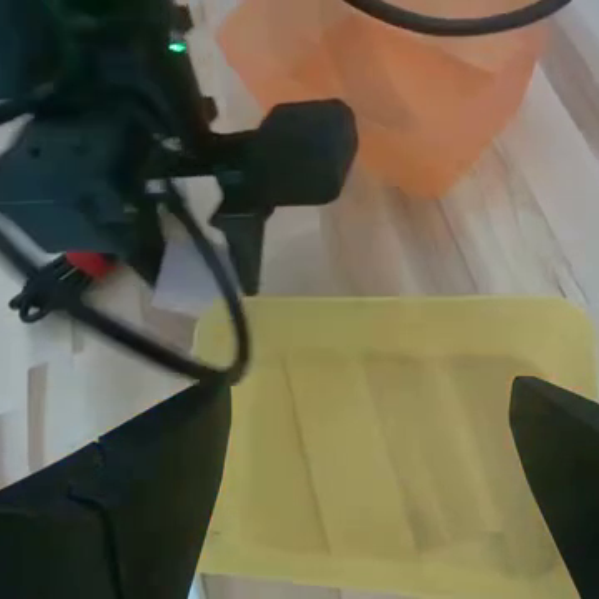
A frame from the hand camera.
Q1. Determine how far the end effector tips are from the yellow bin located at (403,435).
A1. I'd put it at 0.197 metres.

